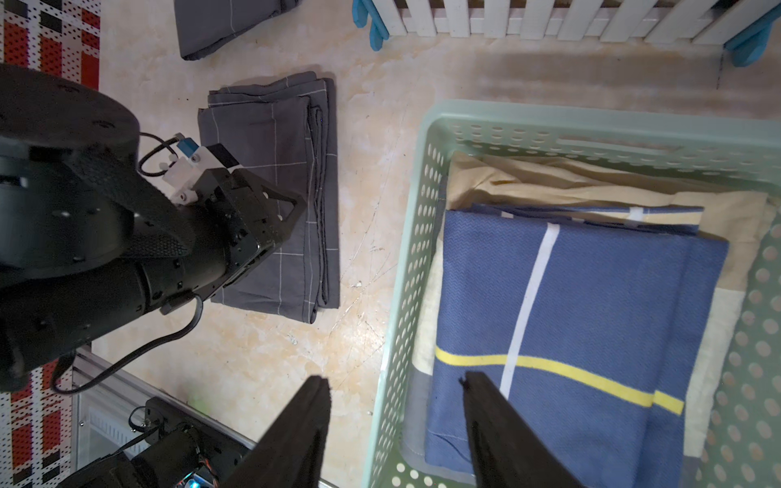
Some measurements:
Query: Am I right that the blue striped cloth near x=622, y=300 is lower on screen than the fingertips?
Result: No.
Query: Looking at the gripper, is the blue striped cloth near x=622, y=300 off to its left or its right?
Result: Right!
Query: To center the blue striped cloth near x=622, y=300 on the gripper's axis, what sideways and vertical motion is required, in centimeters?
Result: Right: 15.7 cm; down: 2.9 cm.
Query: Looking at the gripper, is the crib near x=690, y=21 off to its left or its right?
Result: Right!
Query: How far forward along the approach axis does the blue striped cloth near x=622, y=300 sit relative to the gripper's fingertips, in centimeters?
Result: Approximately 8.9 cm.
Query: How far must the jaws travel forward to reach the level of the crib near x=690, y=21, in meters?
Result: Approximately 0.170 m.
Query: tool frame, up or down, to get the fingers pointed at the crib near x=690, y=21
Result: Up.
